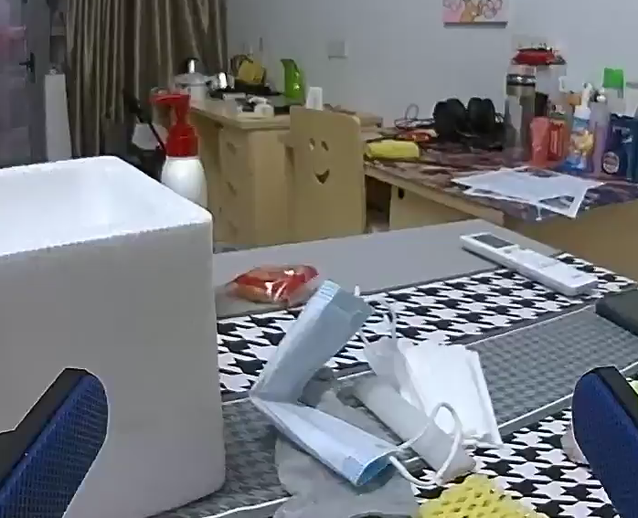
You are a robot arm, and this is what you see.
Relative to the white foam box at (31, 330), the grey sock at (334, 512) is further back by 6.1 centimetres.
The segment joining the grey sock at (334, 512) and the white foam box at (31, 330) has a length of 17.1 centimetres.
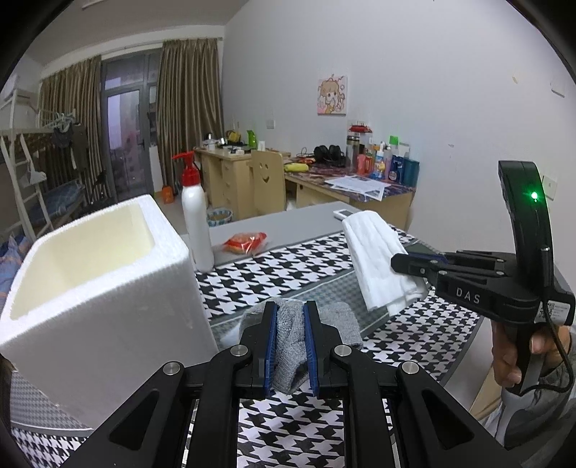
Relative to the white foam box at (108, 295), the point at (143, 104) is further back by 229.2 centimetres.
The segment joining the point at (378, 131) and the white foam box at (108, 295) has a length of 142.7 centimetres.
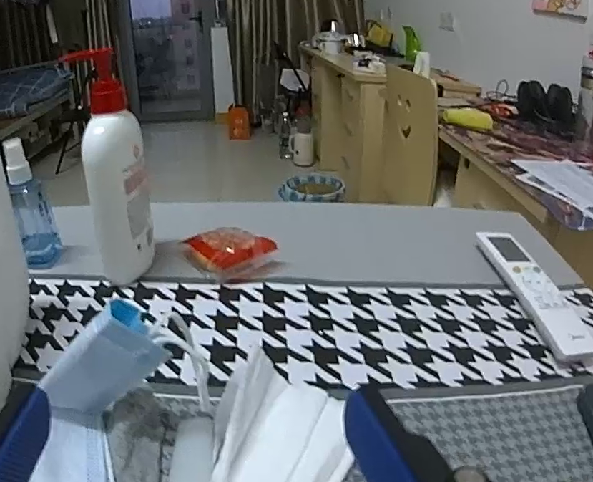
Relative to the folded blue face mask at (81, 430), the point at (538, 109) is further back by 87.0 centimetres.
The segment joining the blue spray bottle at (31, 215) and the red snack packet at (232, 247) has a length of 19.2 centimetres.
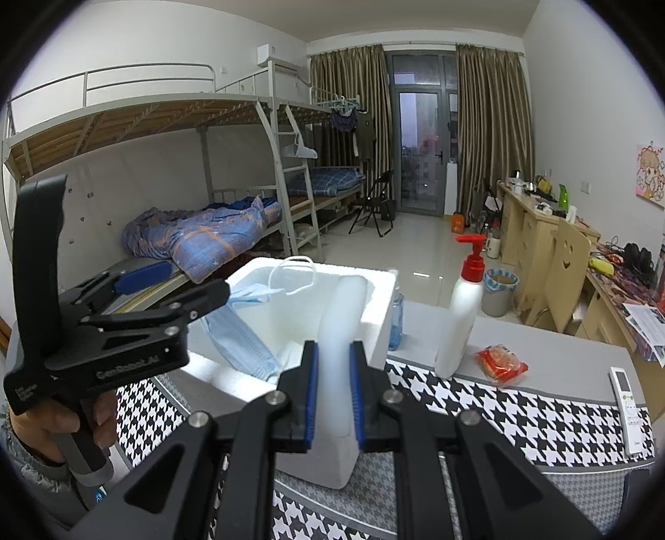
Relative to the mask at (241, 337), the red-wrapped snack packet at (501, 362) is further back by 9.5 centimetres.
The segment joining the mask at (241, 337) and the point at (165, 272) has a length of 9.5 centimetres.
